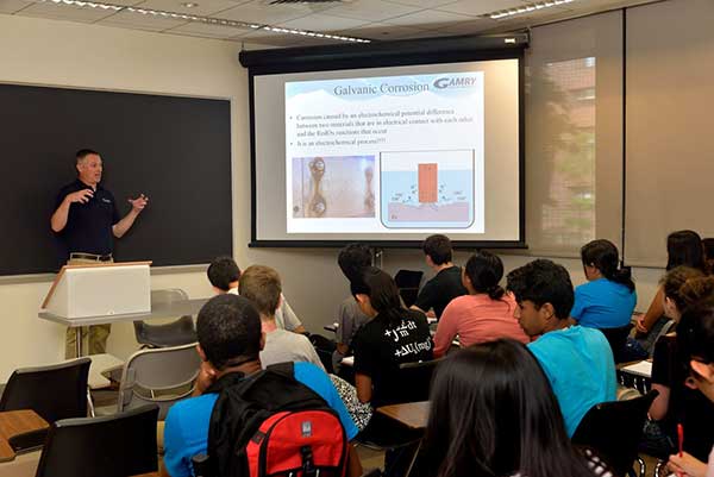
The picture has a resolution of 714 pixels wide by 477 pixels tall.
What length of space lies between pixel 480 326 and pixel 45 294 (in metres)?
3.79

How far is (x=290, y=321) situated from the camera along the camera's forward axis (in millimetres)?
4520

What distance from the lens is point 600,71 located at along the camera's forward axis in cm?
608

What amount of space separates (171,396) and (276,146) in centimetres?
341

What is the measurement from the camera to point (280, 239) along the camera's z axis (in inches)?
273

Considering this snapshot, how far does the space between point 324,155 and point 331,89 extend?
1.96 feet

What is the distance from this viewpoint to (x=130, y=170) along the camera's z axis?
626 cm

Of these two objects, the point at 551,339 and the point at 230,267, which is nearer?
the point at 551,339

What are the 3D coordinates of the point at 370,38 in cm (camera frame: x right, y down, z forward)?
(13, -187, 690)

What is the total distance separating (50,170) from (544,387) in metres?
5.34

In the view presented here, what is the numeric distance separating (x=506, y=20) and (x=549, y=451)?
220 inches

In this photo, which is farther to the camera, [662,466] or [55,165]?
[55,165]

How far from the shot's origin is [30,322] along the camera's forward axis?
5.82 m

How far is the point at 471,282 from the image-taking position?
3.83m

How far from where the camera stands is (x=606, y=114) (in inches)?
239

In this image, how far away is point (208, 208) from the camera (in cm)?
675

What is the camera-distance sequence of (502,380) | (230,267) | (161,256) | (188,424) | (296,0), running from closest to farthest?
(502,380) < (188,424) < (230,267) < (296,0) < (161,256)

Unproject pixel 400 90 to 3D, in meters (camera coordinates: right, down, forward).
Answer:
(0.39, -1.33, 6.62)

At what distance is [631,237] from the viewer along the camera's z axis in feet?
19.6

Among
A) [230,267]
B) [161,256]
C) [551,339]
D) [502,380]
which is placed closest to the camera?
[502,380]

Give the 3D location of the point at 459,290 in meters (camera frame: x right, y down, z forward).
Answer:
(0.66, 0.33, 4.70)

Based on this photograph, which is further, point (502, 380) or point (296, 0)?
point (296, 0)

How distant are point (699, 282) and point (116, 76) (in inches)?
193
